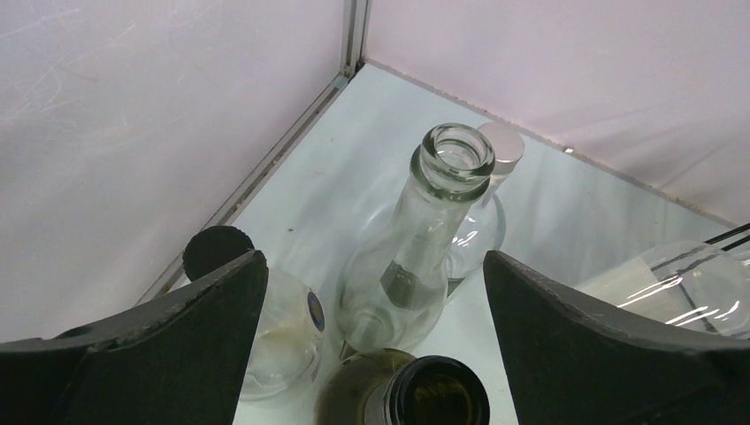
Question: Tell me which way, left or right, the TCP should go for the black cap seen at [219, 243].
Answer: left

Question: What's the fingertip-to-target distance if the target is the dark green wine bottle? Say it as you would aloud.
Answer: two inches

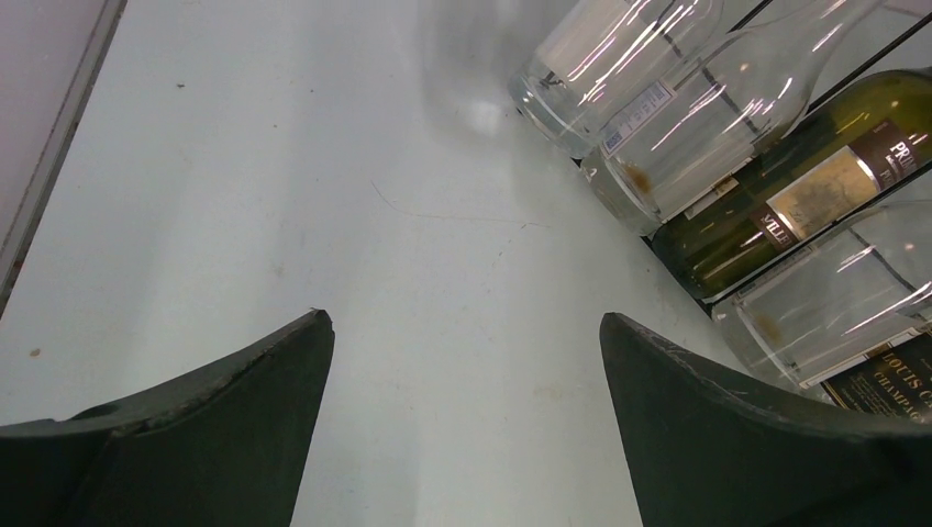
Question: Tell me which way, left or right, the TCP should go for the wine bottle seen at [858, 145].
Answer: right

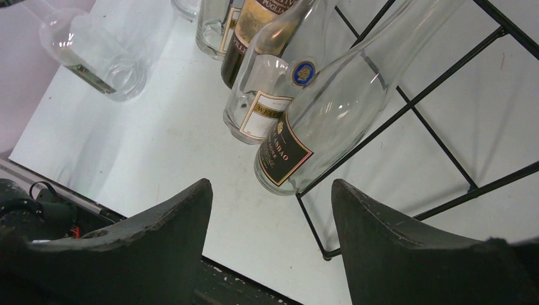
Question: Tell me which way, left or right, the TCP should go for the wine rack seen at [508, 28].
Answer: right

